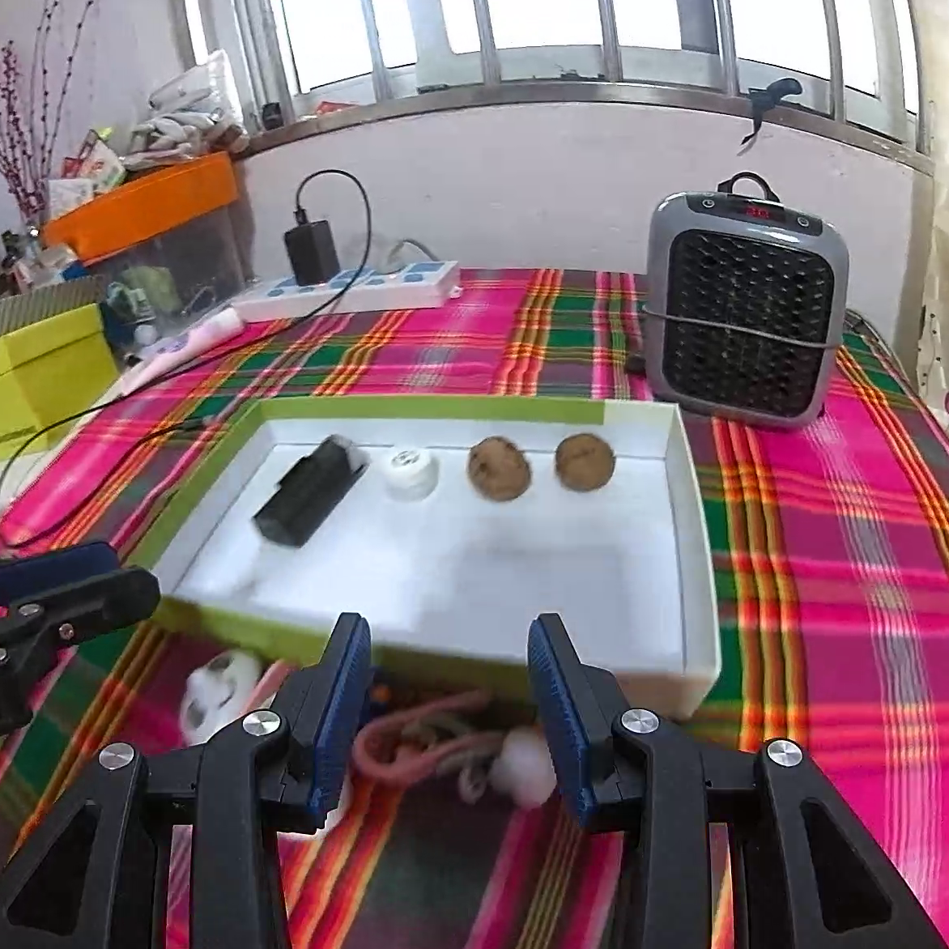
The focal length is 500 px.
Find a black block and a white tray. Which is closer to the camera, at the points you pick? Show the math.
Black block: at (309, 490), depth ≈ 24.3 cm
White tray: at (695, 542), depth ≈ 17.5 cm
Depths: 17.5 < 24.3
Closer: white tray
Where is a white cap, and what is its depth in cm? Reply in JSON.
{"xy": [412, 473], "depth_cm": 24.1}
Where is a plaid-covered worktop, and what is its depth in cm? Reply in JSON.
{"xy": [853, 606], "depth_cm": 16.4}
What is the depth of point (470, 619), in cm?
19.7
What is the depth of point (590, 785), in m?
0.07
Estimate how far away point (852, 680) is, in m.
0.14
